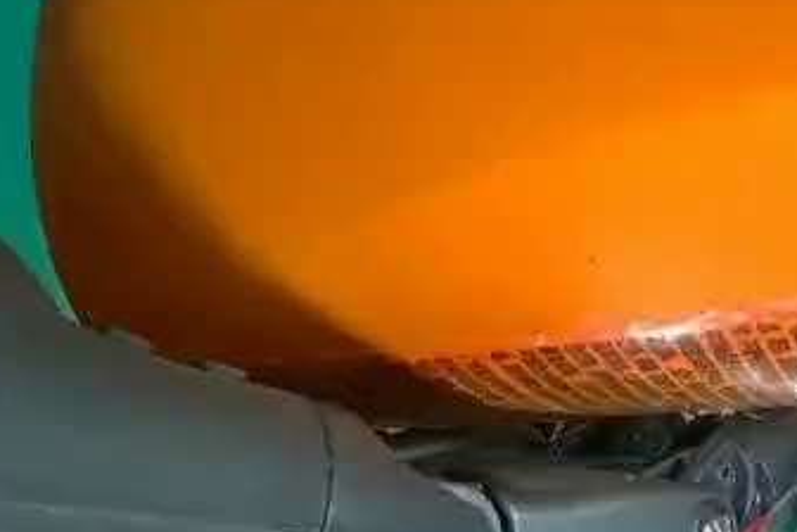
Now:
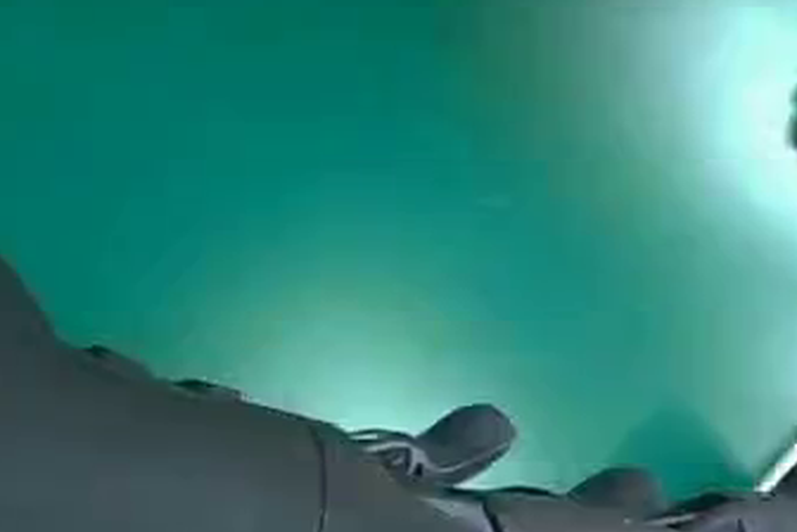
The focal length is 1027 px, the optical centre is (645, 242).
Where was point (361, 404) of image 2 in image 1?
hidden
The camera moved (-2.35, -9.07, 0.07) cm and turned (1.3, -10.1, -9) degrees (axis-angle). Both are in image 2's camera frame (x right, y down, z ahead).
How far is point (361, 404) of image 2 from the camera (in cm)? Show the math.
Same point in image 1: hidden, so can't triangulate
Depth ≈ 38.9 cm
